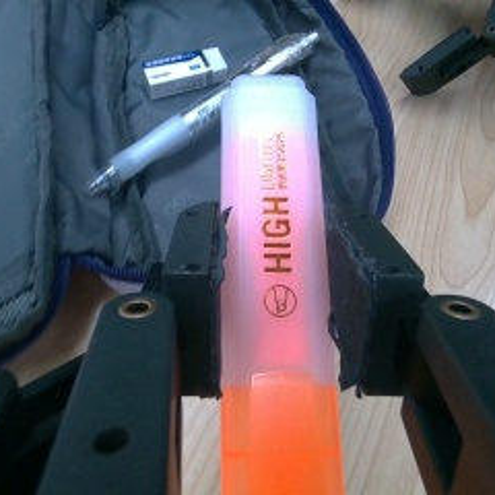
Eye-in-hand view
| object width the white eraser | 1.9 cm |
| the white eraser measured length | 4.3 cm |
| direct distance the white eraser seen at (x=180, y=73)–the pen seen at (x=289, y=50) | 5.8 cm |
